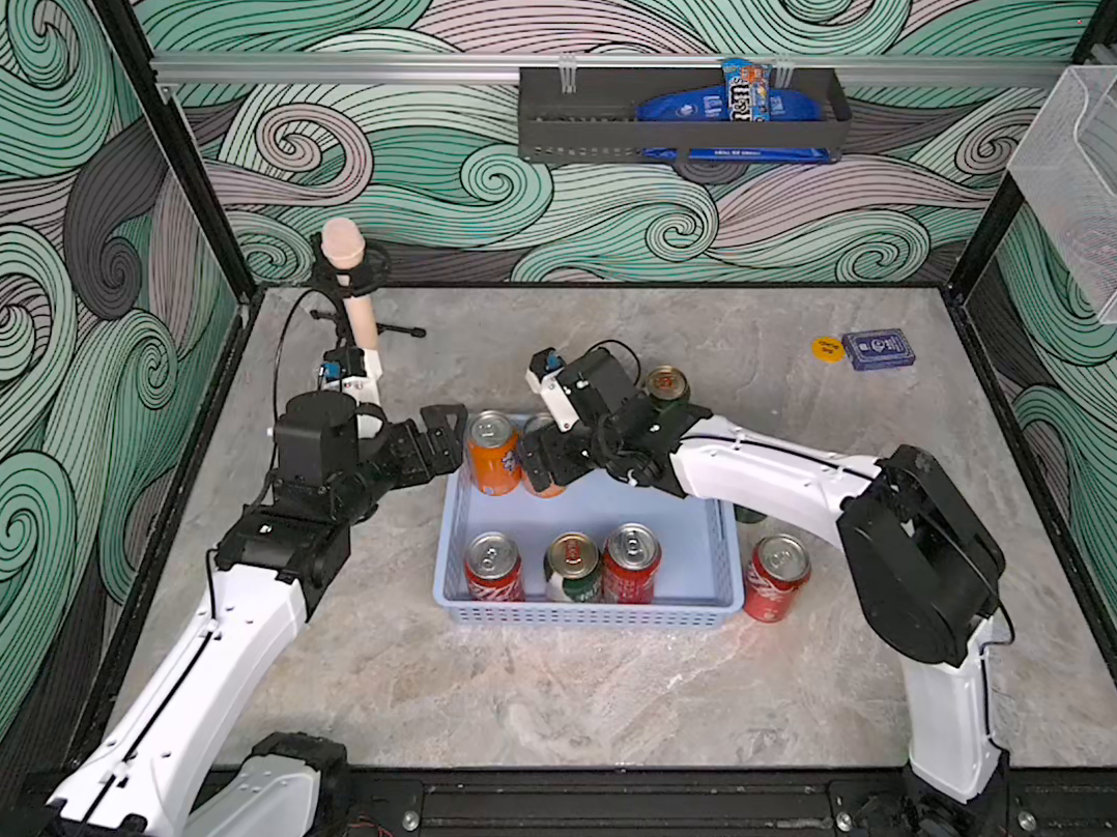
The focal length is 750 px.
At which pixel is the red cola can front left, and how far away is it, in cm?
(493, 561), 80.9 cm
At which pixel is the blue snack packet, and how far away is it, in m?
(748, 91), 0.919 m
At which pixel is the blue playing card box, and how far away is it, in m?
(886, 347), 1.133 m
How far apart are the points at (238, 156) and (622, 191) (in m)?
0.564
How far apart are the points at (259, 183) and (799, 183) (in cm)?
81.9
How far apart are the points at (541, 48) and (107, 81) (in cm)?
53.6
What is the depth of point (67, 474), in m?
0.845
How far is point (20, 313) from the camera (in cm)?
77.3
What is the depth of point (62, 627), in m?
0.830
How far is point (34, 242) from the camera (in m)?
0.795
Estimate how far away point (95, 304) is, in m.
0.896
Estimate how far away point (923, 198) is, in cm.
118.1
